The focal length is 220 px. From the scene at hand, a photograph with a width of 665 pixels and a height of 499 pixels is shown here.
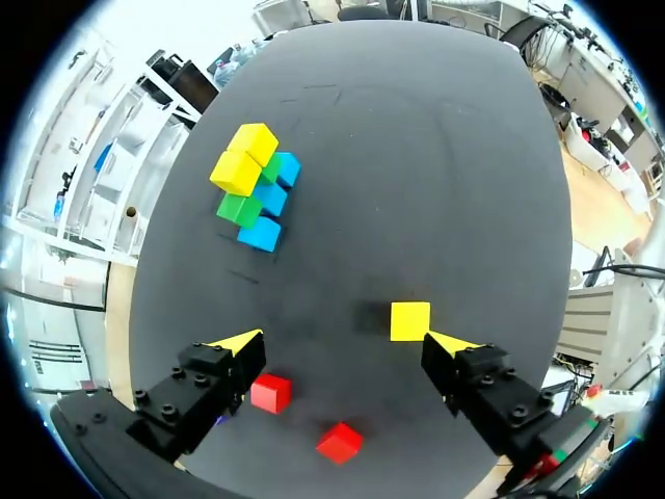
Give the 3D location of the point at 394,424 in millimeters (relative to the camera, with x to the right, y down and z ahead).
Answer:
(51, 168, 163)

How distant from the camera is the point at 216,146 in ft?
0.979

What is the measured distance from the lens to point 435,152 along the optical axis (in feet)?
0.682

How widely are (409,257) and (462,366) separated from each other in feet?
0.442

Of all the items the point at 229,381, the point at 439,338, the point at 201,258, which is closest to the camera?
the point at 229,381

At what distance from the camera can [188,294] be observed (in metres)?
0.248

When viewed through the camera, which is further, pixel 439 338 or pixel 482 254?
pixel 482 254

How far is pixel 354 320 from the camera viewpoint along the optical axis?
0.636 feet

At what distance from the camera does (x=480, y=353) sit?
68 mm

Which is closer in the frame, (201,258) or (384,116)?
(384,116)

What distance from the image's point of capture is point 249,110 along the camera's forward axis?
0.299 meters

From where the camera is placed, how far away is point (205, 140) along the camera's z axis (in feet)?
1.031

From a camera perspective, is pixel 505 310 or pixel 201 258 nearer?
pixel 505 310

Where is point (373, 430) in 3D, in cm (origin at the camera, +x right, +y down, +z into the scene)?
(3.1, 17.8, 16.5)

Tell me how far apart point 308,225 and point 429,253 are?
12.4cm

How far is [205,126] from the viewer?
330 mm

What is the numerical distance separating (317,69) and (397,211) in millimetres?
320

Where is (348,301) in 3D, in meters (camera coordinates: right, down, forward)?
(0.006, 0.044, 0.199)

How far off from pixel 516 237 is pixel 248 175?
262mm

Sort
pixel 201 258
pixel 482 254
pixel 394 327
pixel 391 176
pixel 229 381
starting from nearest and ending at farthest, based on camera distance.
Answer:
pixel 229 381, pixel 394 327, pixel 482 254, pixel 391 176, pixel 201 258

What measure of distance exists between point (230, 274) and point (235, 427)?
20.9 cm

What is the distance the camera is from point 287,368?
198 millimetres

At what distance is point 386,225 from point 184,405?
20.1 cm
